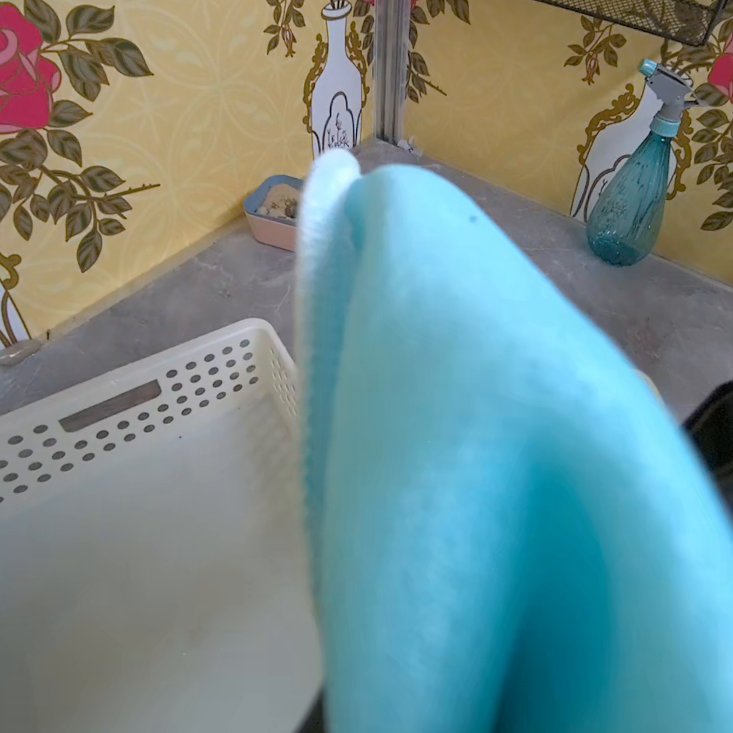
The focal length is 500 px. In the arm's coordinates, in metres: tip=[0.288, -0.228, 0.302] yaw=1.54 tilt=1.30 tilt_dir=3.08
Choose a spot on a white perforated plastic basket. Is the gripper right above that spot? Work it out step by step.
White perforated plastic basket: pixel (95, 618)
Where the gripper would land: below the image
Offset right in the image ≈ -0.202 m
Offset up in the image ≈ 0.078 m
Image right, in the arm's axes = (cos(yaw), sin(yaw)) = (cos(1.54), sin(1.54)) = (0.031, 1.000)
Image up, in the arm's axes = (-sin(yaw), cos(yaw)) = (-1.000, 0.031)
Move = offset right × image right + offset up × image up = -0.202 × (0.031, 1.000) + 0.078 × (-1.000, 0.031) = (-0.084, -0.200) m
Target = tip + move = (0.288, -0.228) + (-0.084, -0.200) = (0.204, -0.428) m
Distance to move = √((-0.084)² + (-0.200)²) = 0.217 m
Lined up (within 0.02 m)? 0.217 ≥ 0.02, so no
